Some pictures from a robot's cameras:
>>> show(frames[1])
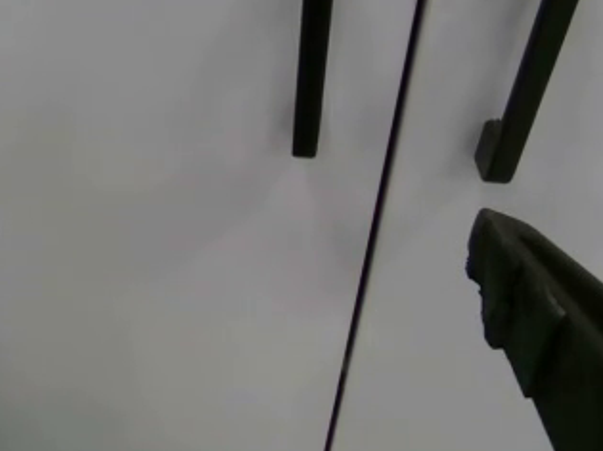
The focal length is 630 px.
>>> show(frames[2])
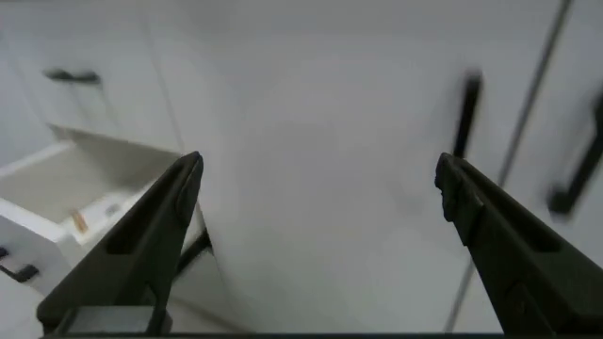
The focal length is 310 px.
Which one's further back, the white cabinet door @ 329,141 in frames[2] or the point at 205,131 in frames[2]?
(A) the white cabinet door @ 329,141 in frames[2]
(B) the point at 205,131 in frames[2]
(B)
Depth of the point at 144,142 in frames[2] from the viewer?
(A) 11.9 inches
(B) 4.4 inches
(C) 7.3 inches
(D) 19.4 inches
(D)
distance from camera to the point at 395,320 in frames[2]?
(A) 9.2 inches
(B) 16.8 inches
(B)
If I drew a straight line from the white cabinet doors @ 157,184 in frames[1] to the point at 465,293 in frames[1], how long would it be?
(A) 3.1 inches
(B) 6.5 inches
(B)
